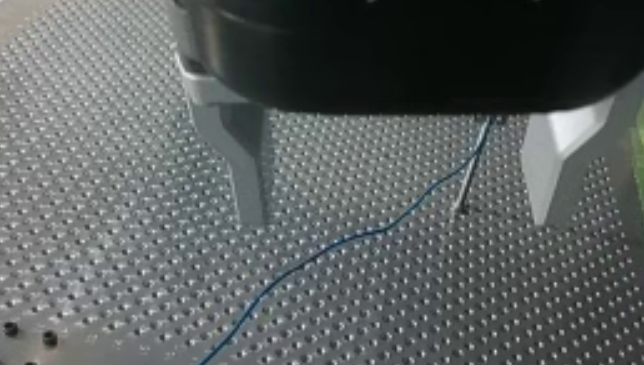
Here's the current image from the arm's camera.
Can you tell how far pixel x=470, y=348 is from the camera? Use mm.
624 mm
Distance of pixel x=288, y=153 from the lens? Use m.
0.804 m
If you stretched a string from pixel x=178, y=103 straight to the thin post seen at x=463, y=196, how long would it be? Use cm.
32.9 cm
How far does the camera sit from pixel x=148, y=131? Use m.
0.797 m
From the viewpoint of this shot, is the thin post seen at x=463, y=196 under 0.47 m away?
No
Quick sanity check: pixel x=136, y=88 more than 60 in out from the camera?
No
